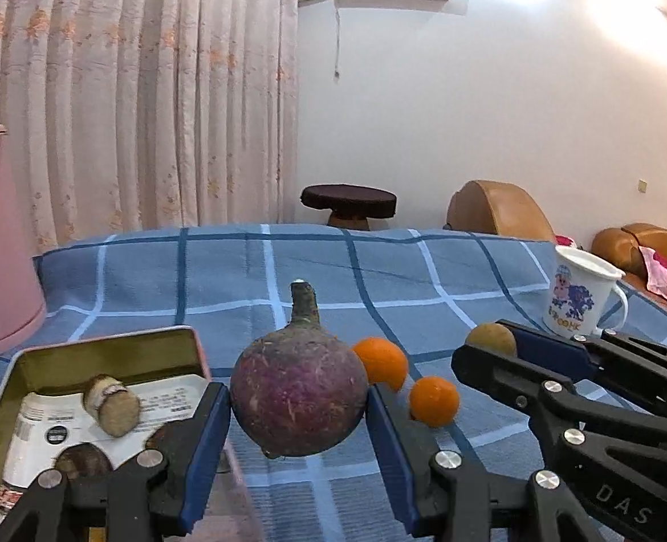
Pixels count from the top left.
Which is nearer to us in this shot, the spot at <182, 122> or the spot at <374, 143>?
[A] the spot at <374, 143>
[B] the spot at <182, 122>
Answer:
[B] the spot at <182, 122>
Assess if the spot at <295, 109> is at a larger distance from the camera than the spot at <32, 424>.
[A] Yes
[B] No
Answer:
[A] Yes
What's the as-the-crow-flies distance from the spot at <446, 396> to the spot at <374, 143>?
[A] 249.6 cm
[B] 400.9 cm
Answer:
[A] 249.6 cm
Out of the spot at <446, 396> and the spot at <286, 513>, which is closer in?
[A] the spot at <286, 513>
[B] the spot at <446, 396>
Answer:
[A] the spot at <286, 513>
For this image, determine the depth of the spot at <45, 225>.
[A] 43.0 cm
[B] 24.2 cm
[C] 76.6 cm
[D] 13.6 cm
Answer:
[C] 76.6 cm
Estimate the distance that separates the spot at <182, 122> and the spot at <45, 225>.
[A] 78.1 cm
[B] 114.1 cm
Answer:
[A] 78.1 cm
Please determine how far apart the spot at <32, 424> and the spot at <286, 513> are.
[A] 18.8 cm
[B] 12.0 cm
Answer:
[A] 18.8 cm
